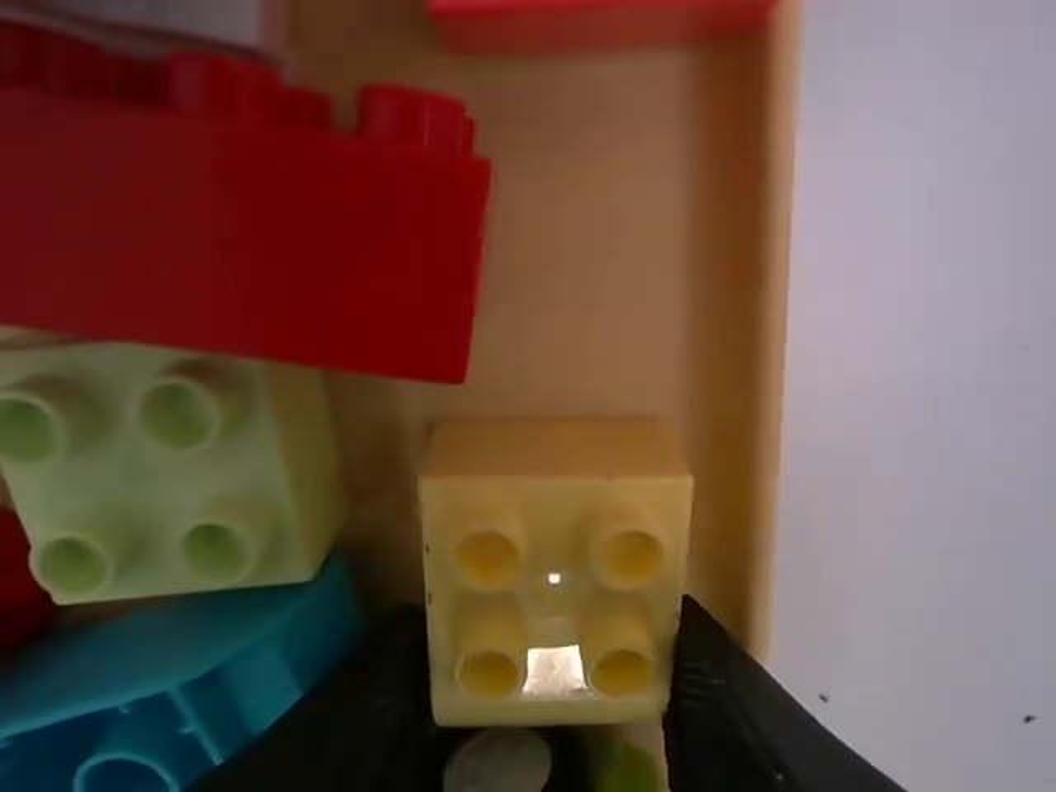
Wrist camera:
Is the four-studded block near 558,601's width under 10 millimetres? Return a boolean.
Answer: False
